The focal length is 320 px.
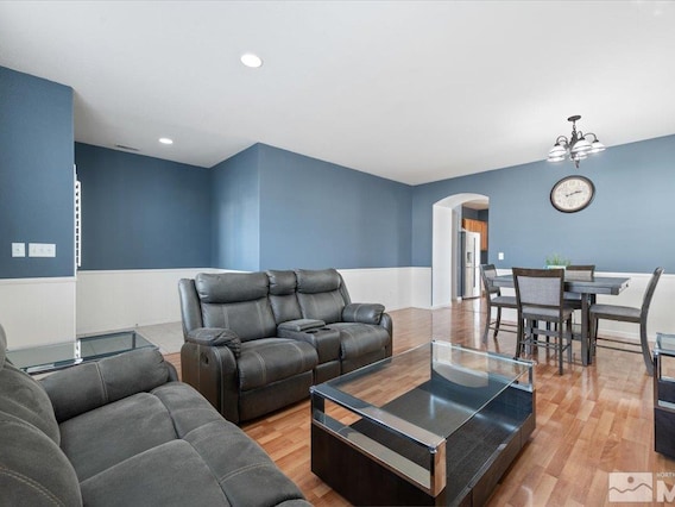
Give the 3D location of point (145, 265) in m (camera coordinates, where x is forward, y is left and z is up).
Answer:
(5.09, 2.97, -0.20)

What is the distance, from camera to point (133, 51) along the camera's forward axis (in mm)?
2463

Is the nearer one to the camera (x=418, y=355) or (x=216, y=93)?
(x=418, y=355)

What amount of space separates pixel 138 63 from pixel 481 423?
3.59m

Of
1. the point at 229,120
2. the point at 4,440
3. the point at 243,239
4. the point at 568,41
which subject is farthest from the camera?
the point at 243,239

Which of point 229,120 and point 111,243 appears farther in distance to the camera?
point 111,243

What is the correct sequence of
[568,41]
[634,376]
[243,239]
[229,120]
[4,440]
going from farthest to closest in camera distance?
[243,239]
[229,120]
[634,376]
[568,41]
[4,440]

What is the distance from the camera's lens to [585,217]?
14.5 feet

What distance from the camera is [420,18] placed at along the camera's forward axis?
2014mm

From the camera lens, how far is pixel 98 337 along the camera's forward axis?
8.08 feet

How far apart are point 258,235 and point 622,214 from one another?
16.2 feet

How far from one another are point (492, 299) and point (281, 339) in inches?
111

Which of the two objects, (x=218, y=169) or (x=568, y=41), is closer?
(x=568, y=41)

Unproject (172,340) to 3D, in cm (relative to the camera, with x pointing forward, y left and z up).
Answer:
(418, 210, -112)

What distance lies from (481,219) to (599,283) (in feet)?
24.2

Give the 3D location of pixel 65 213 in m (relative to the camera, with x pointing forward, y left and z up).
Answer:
(3.06, 2.50, 0.37)

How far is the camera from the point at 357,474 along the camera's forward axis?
4.53 ft

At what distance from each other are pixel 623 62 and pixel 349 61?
2.12m

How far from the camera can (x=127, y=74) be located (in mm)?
2792

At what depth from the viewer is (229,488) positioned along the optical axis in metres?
0.92

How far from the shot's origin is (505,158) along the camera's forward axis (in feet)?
15.7

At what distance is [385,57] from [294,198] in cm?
258

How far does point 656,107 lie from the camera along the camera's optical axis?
3.06 meters
